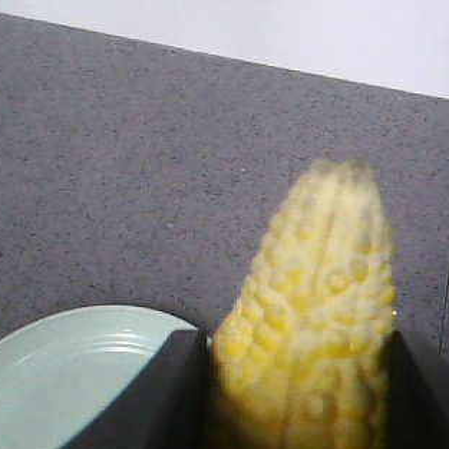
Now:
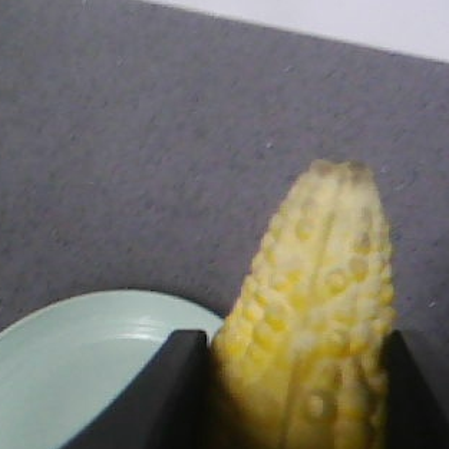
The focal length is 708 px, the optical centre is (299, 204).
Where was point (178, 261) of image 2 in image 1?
[158, 279]
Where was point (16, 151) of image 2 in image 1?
[3, 180]
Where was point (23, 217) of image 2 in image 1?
[11, 241]
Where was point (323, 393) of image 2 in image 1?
moved
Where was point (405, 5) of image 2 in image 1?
[366, 40]
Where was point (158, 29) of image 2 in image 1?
[137, 64]
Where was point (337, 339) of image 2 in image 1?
moved
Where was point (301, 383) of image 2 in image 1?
moved
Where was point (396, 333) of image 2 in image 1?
on the gripper
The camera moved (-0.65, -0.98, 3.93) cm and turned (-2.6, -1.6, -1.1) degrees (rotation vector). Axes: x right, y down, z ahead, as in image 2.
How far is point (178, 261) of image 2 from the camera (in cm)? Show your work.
In image 1: (158, 279)
Lens distortion: small
Corrected for the turn = (158, 279) rotated by (2.6, 1.6, 1.1) degrees = (178, 244)
Disparity in y = 244 − 261 = -17 px
Pixels from centre = 244 − 204 = 40 px
Depth = (focal length × move down − pixels from centre × move ahead) ÷ disparity = (708 × (-0.98) − 40 × 3.93) ÷ (-17) = (-693.84 − 157.2) ÷ (-17) = -851.04 ÷ (-17) = 50.1 cm
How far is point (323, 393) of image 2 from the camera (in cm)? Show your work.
In image 1: it moved, so can't triangulate
Estimated depth ≈ 10.0 cm
